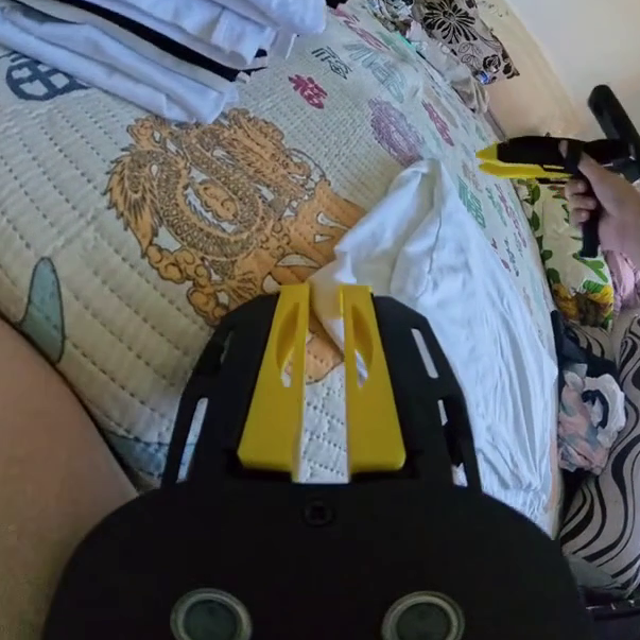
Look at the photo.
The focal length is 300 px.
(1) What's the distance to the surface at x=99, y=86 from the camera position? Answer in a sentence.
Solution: The surface at x=99, y=86 has a depth from the camera of 10.8 centimeters.
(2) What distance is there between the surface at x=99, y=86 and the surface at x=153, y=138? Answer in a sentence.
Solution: A straight line from the surface at x=99, y=86 to the surface at x=153, y=138 would be 5.2 centimeters long.
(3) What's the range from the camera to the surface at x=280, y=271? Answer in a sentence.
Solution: The photo places the surface at x=280, y=271 at a depth of 17.6 centimeters.
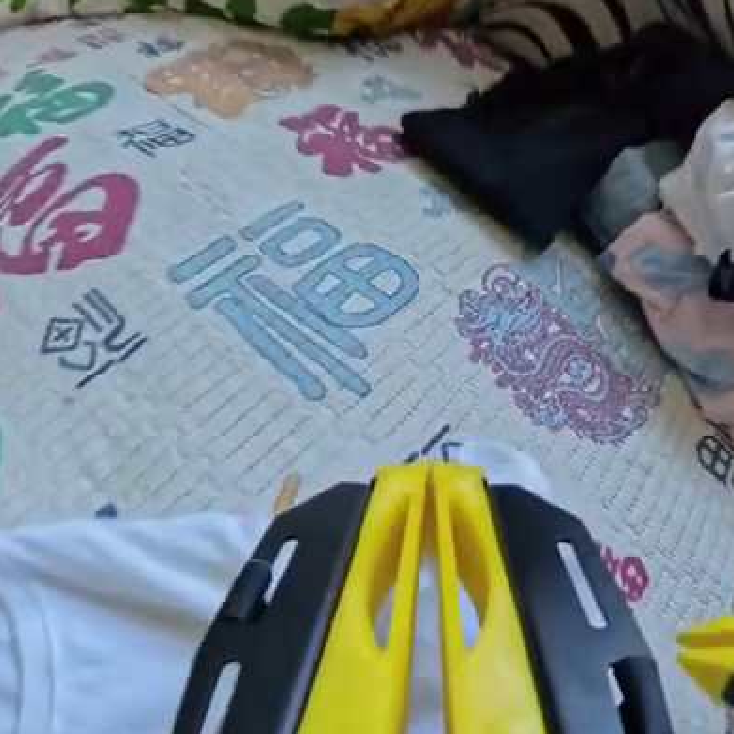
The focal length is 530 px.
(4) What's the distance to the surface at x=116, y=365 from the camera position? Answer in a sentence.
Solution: The surface at x=116, y=365 has a depth from the camera of 32.2 centimeters.
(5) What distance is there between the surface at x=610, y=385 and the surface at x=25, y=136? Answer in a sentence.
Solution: A straight line from the surface at x=610, y=385 to the surface at x=25, y=136 would be 59.3 centimeters long.
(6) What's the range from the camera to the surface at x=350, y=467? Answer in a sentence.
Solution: The photo places the surface at x=350, y=467 at a depth of 30.6 centimeters.
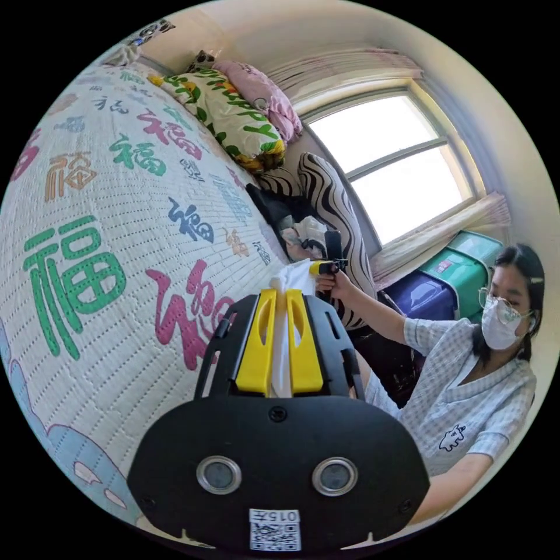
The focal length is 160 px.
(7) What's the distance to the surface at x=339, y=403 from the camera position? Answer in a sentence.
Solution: The surface at x=339, y=403 has a depth from the camera of 4.8 centimeters.
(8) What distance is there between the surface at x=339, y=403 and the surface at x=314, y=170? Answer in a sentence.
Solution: A straight line from the surface at x=339, y=403 to the surface at x=314, y=170 would be 101.7 centimeters long.
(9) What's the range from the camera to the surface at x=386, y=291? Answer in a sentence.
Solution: The photo places the surface at x=386, y=291 at a depth of 102.8 centimeters.
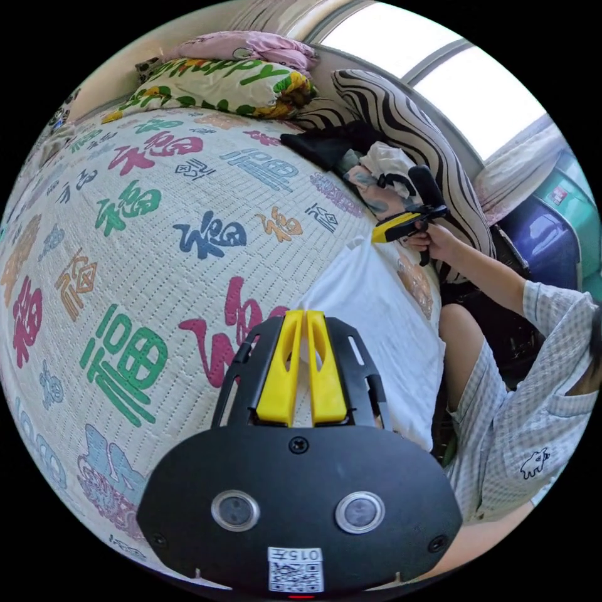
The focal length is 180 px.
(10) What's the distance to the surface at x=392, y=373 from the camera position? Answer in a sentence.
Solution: The surface at x=392, y=373 has a depth from the camera of 24.8 centimeters.
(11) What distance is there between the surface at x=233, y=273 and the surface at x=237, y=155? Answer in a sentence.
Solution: A straight line from the surface at x=233, y=273 to the surface at x=237, y=155 would be 30.6 centimeters long.
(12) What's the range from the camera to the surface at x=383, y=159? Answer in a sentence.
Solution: The photo places the surface at x=383, y=159 at a depth of 35.5 centimeters.
